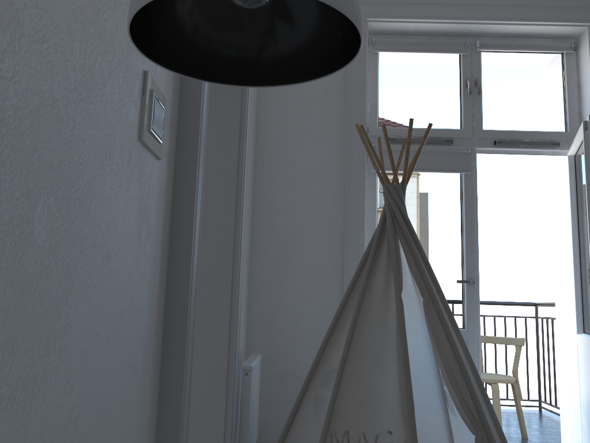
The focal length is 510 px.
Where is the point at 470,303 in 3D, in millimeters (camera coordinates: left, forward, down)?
(-971, 2828, 428)

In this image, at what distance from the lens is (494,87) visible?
3.03m

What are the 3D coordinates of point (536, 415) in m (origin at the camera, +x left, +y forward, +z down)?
(-2.15, 4.54, 1.68)

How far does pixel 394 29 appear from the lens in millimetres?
3022

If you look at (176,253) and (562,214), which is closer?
(176,253)

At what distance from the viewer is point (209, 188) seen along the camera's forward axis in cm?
199

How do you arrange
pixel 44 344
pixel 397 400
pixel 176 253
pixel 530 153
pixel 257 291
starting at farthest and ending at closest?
pixel 530 153
pixel 257 291
pixel 397 400
pixel 176 253
pixel 44 344

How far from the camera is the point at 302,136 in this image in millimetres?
2862

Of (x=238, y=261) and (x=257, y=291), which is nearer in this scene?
(x=238, y=261)

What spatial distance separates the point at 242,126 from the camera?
2030mm

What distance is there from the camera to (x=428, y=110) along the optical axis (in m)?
3.02

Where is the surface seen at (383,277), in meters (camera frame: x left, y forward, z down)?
(-0.35, 2.01, 0.20)

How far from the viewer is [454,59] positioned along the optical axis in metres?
3.06

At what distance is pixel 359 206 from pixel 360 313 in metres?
0.92

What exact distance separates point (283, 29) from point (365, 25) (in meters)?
2.60

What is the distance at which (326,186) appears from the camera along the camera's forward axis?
2.82 metres

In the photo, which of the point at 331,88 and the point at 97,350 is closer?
the point at 97,350

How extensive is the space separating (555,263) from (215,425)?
2.42m

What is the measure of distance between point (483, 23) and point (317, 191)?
4.49 ft

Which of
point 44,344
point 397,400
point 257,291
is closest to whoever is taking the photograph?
point 44,344

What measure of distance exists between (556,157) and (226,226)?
7.74 ft

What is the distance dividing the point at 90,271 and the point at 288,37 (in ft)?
1.35

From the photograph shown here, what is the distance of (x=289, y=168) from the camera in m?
2.84
